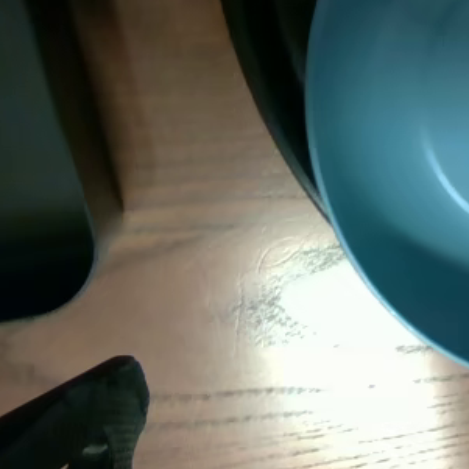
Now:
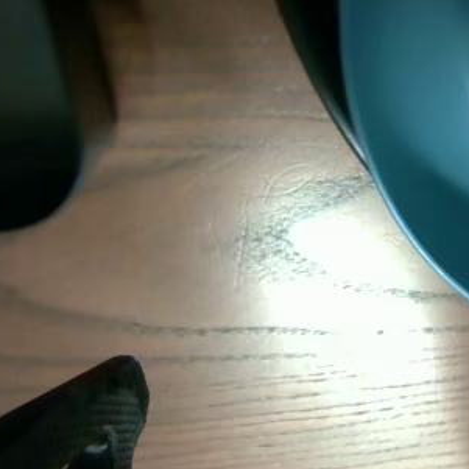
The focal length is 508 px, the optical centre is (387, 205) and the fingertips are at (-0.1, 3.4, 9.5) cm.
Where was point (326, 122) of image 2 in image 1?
[306, 198]
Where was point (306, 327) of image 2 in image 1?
[301, 386]
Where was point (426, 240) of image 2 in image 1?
[398, 301]
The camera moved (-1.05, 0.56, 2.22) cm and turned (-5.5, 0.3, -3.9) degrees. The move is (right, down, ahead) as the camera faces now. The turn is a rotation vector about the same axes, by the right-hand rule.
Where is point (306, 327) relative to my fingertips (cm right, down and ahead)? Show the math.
In image 1: (301, 386)
Lens distortion: small
Corrected for the turn = (301, 386) rotated by (5.5, -0.3, 3.9) degrees = (291, 327)
Disparity in x = 291 - 306 = -15 px
Pixels from centre = 291 - 387 = -96 px
Depth = (focal length * move right - pixels from centre * move ahead) / disparity = (508 * (-1.05) - (-96) * 2.22) / (-15) = (-533.4 - (-213.12)) / (-15) = -320.28 / (-15) = 21.4 cm
Right of the camera = (x - centre x) * depth / focal length = (306 - 387) * 21.4 / 508 = -3.4 cm
Down from the camera = (y - centre y) * depth / focal length = (327 - 205) * 21.4 / 508 = 5.1 cm
From the fingertips = (right, down, depth) - fingertips = (-3.4, 5.1, 21.4) - (-0.1, 3.4, 9.5) = (-3.3, 1.7, 11.9) cm
Between the fingers? no
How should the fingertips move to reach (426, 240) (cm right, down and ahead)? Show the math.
In image 1: (398, 301)
Lens distortion: small
Corrected for the turn = (398, 301) rotated by (5.5, -0.3, 3.9) degrees = (390, 252)
Disparity in x = 390 - 426 = -36 px
Pixels from centre = 390 - 387 = 3 px
Depth = (focal length * move right - pixels from centre * move ahead) / disparity = (508 * (-1.05) - 3 * 2.22) / (-36) = (-533.4 - 6.66) / (-36) = -540.06 / (-36) = 15.0 cm
Right of the camera = (x - centre x) * depth / focal length = (426 - 387) * 15.0 / 508 = 1.2 cm
Down from the camera = (y - centre y) * depth / focal length = (240 - 205) * 15.0 / 508 = 1.0 cm
From the fingertips = (right, down, depth) - fingertips = (1.2, 1.0, 15.0) - (-0.1, 3.4, 9.5) = (1.3, -2.4, 5.5) cm
Between the fingers? no
